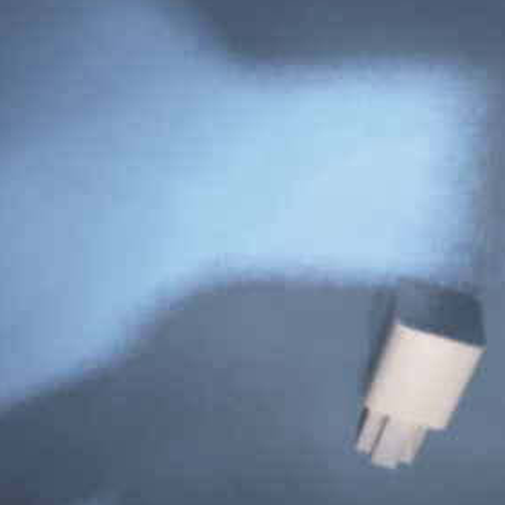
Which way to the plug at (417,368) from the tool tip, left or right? right
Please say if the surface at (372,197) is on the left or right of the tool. right
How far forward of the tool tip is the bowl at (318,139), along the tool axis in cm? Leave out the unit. 1.5
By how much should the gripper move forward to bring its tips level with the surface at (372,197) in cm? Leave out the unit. 1.4
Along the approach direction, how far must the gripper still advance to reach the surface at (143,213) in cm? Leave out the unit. 0.9
